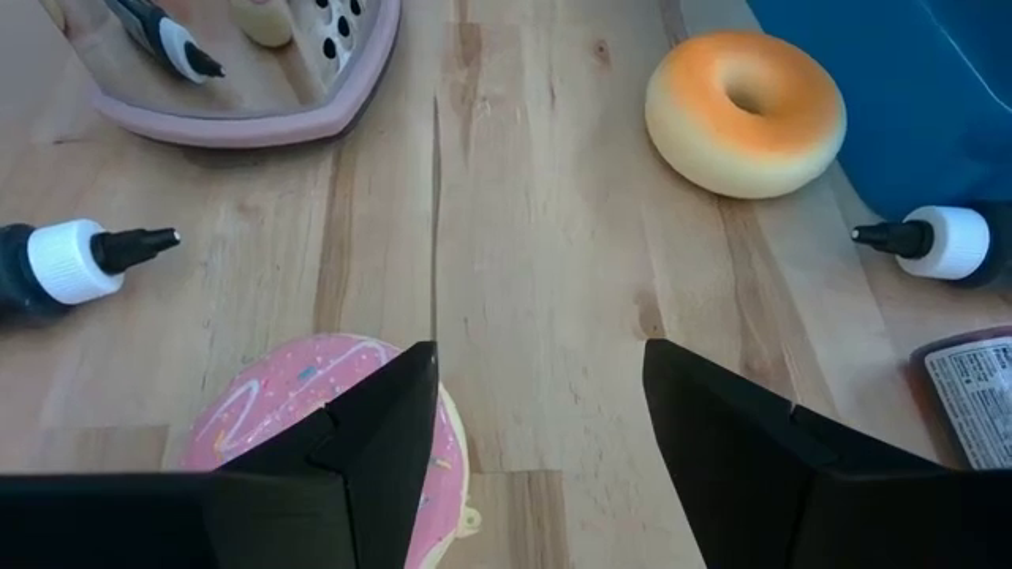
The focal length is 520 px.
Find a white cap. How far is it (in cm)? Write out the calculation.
Position in the image: (71, 277)
Opposite edges: (57, 224), (88, 301)
Size in pixels = √((88 − 57)² + (301 − 224)²) = 83 px
True size ≈ 2.7 cm
Distance from the camera = focal length × true size / size in pixels = 520 × 2.7 / 83 = 16.9 cm
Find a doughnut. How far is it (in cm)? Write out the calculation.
Position in the image: (747, 113)
Opposite edges: (645, 115), (845, 115)
Size in pixels = 845 − 645 = 200 px
True size ≈ 8.0 cm
Distance from the camera = focal length × true size / size in pixels = 520 × 8.0 / 200 = 20.8 cm
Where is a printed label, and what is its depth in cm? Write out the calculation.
Position in the image: (971, 365)
Opposite edges: (968, 343), (968, 459)
Size in pixels = 459 − 343 = 116 px
True size ≈ 3.7 cm
Distance from the camera = focal length × true size / size in pixels = 520 × 3.7 / 116 = 16.6 cm
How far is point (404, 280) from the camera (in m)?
0.201
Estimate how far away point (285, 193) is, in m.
0.216
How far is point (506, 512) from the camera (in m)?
0.166
